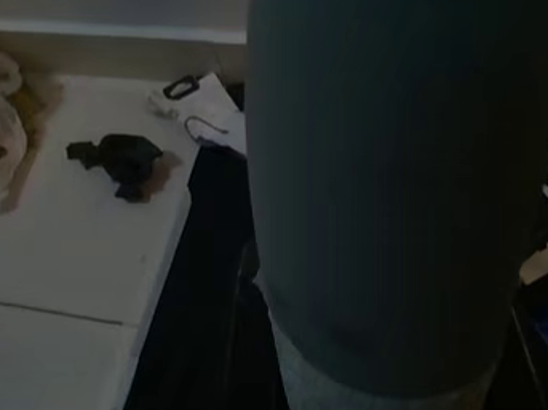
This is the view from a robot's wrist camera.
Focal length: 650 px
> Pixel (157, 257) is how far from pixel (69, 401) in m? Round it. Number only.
0.19
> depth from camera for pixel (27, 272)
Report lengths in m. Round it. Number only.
0.84
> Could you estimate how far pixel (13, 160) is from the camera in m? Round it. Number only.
0.89
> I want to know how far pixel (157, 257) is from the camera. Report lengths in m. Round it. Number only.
0.79
